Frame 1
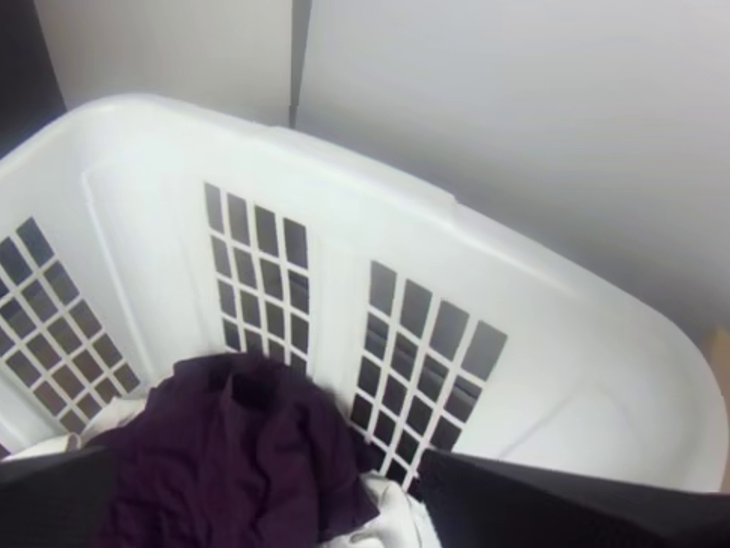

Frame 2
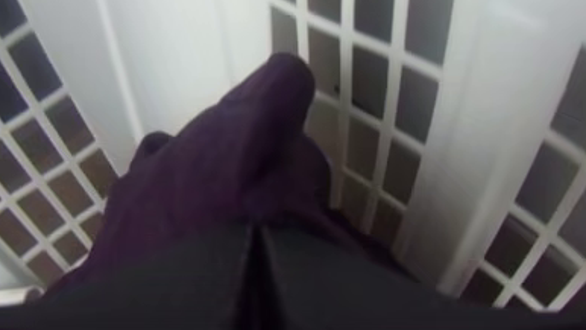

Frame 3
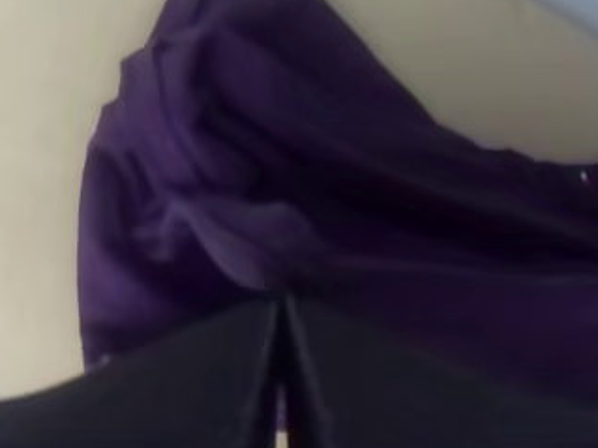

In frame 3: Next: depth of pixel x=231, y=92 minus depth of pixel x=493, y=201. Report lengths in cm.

-7.3 cm

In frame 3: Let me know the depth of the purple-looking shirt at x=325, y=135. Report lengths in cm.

34.1 cm

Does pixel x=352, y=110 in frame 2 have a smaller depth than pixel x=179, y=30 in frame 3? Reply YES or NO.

YES

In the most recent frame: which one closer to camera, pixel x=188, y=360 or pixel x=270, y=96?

Pixel x=188, y=360

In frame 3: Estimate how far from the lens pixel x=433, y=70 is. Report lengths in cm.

43.5 cm

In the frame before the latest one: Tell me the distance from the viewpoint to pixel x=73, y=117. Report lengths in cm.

26.2 cm

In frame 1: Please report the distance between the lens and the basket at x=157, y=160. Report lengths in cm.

30.9 cm

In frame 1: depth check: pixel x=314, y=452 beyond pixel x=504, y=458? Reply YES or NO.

YES

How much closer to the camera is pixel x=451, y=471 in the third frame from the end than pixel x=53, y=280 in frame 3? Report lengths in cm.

17.0 cm

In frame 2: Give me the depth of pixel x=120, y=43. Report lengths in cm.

25.5 cm

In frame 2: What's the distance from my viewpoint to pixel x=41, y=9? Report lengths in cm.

22.0 cm

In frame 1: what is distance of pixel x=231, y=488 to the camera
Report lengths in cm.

31.4 cm

